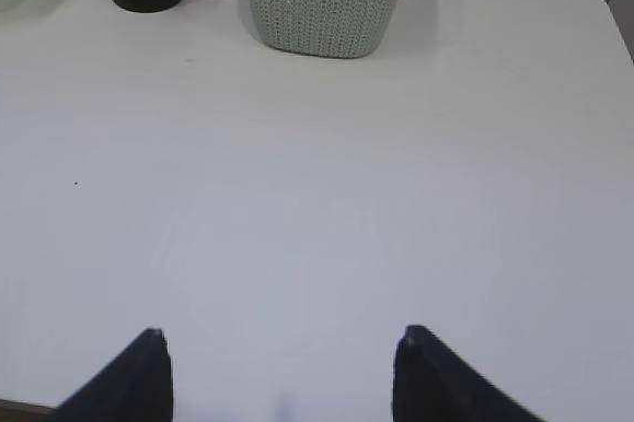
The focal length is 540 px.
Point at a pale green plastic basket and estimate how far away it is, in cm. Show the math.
Position in the image: (313, 21)
Opposite edges: (254, 22), (387, 22)
Size in pixels = 387 - 254 = 133 px
Actual size ≈ 12.8 cm
Depth = focal length * actual size / size in pixels = 540 * 12.8 / 133 = 52.0 cm
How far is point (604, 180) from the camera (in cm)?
44.7
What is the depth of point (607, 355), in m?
0.352
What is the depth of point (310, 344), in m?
0.349
